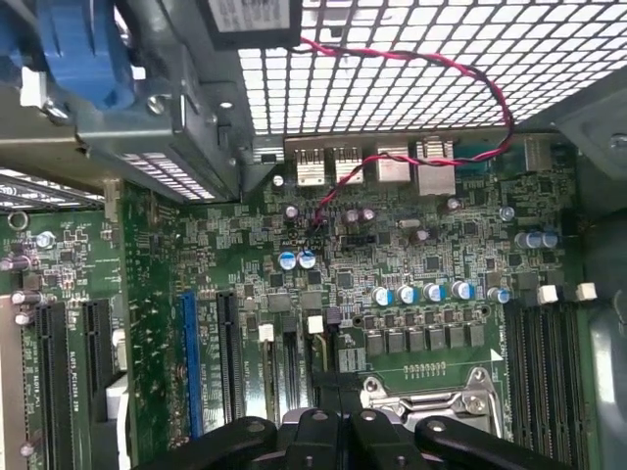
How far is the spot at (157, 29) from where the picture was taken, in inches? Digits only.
3.1

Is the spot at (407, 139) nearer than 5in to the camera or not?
No

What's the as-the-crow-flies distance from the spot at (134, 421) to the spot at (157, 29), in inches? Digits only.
4.3

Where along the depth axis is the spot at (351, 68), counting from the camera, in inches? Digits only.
4.0

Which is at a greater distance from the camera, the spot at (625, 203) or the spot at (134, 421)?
spot at (625, 203)

